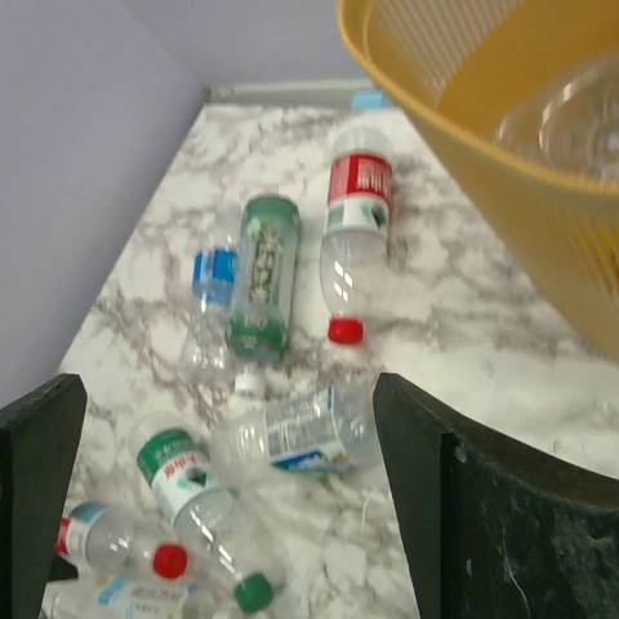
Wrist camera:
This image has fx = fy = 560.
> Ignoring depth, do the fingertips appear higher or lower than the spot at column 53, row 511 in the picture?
Higher
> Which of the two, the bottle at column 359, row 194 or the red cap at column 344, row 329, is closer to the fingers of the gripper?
The red cap
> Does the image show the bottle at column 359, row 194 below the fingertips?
No
